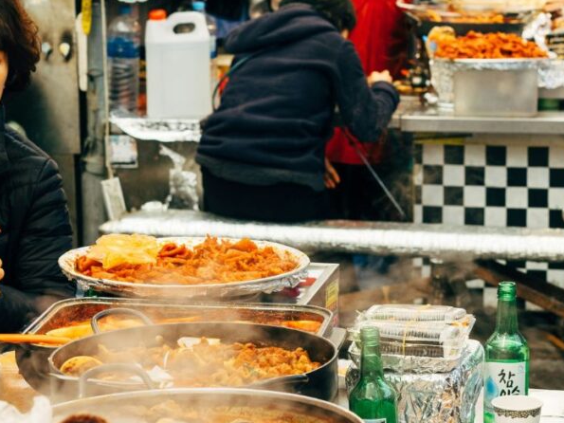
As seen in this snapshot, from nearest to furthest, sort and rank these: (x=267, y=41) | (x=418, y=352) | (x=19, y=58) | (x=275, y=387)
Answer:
(x=275, y=387)
(x=418, y=352)
(x=19, y=58)
(x=267, y=41)

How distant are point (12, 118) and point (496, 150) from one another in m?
2.57

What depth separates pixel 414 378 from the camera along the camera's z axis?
9.58 feet

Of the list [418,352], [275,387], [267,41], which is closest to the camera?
[275,387]

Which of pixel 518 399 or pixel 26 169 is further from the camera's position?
pixel 26 169

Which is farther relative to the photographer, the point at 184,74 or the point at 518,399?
the point at 184,74

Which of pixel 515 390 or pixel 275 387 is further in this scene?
pixel 515 390

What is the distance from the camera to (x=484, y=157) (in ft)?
21.9

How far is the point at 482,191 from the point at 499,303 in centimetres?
355

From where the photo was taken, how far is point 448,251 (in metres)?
6.09

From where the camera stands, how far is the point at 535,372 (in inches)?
255

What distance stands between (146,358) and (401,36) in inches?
218

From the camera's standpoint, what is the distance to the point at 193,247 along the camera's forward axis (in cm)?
377

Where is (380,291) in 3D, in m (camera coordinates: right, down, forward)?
(0.52, 0.42, 6.71)

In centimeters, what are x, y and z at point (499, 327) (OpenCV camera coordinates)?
(55, 30, 323)

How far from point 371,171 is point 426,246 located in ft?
3.09

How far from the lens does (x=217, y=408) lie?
7.57 ft

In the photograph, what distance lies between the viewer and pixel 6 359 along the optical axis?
305 centimetres

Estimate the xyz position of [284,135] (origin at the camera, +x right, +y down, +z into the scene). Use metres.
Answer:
(0.01, -0.36, 6.02)

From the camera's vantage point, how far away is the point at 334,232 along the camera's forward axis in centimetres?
617

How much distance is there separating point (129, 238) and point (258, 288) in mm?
549

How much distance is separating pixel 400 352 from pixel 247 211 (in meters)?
3.37

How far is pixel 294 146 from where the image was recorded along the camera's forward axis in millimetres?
6021
